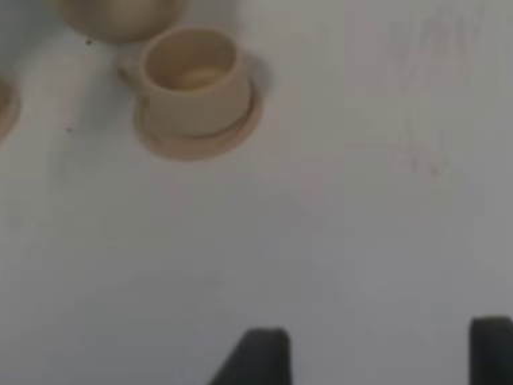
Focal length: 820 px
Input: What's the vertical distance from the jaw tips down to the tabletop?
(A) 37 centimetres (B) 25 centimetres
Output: B
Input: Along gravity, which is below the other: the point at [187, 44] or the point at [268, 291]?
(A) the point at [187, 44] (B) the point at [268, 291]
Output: B
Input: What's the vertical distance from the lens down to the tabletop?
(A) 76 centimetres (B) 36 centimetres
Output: B
